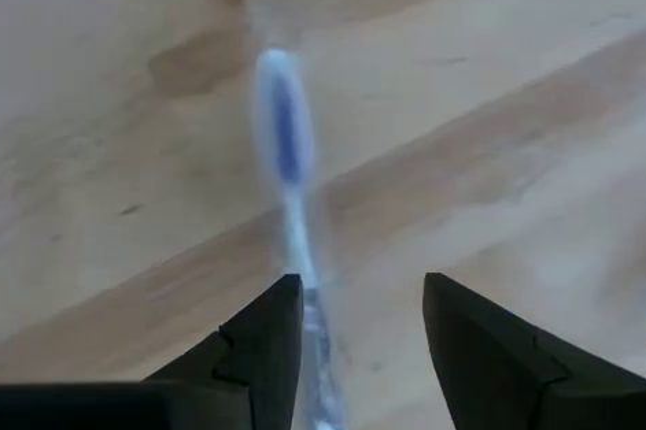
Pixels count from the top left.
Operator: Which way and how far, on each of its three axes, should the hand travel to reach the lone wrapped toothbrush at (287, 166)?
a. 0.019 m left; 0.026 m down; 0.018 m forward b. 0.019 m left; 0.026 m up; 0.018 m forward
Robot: b
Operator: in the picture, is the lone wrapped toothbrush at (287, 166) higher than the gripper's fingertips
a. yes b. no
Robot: a
